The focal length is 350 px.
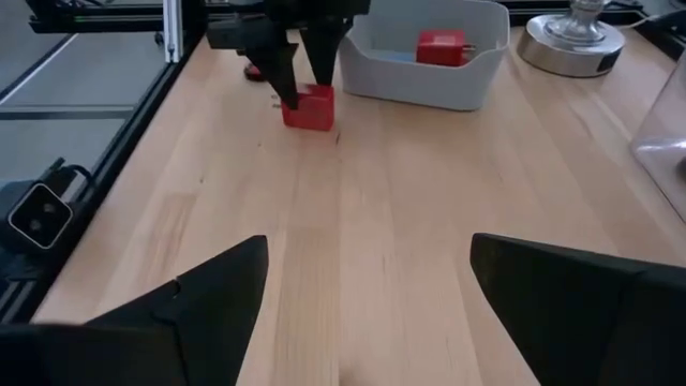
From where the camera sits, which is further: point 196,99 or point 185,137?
point 196,99

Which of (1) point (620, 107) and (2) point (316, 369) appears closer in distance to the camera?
(2) point (316, 369)

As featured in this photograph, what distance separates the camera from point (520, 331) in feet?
0.28

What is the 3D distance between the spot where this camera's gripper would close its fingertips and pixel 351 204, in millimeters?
222

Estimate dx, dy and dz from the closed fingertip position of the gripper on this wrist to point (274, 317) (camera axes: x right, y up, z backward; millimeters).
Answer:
(-60, -75, -150)

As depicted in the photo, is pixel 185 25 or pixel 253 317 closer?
pixel 253 317

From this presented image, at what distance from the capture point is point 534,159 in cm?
36.7

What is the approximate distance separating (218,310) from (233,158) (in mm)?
324

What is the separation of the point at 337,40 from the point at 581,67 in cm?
34.0

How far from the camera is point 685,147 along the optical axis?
14.37 inches

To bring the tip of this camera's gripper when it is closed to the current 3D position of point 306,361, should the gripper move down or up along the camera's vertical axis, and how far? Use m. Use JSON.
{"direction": "down", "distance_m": 0.098}

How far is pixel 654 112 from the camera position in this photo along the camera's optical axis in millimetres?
344

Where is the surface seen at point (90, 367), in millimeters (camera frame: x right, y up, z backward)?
(-30, -21, -41)

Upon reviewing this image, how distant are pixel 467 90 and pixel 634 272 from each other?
0.38 m

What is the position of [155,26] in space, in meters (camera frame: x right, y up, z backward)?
(-0.310, 0.278, -0.579)

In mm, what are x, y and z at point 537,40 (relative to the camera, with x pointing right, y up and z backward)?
(273, 212, -481)

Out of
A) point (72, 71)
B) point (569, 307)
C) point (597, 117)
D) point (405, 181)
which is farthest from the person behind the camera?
point (72, 71)

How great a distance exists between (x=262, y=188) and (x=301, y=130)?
96 millimetres

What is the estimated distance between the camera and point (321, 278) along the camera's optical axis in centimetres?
28.0

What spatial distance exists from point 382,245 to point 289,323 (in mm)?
99

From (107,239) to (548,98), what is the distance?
1.696 feet

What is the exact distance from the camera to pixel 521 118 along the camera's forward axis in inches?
16.27

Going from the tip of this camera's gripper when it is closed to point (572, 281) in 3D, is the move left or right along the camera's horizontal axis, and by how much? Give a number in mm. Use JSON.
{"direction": "right", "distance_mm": 35}

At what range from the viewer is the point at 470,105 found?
416 millimetres

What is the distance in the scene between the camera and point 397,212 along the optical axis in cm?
32.3

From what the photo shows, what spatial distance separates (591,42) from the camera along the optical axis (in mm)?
464

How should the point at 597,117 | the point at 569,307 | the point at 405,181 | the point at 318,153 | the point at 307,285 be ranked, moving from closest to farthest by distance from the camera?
the point at 569,307 < the point at 307,285 < the point at 405,181 < the point at 318,153 < the point at 597,117
